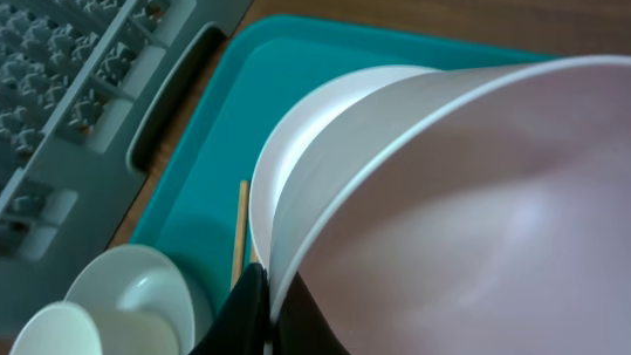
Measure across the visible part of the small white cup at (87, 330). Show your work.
Actual size ≈ 9.5 cm
Edges: (22, 330), (173, 330)
Size in pixels = 173 − 22 = 151 px
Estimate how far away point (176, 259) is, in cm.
31.0
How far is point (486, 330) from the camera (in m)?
0.136
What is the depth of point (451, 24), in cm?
29.4
